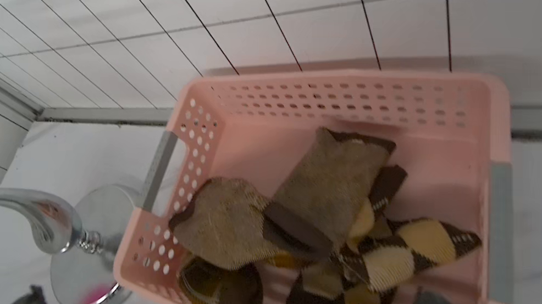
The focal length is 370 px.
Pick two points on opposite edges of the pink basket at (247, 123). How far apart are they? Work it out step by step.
Real size ≈ 30.1 cm
Edges: (165, 135), (511, 272)
Size in the image = √((511 - 165)² + (272 - 135)²) = 372 px
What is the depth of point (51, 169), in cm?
61.5
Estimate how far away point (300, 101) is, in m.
0.38
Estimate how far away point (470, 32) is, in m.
0.28
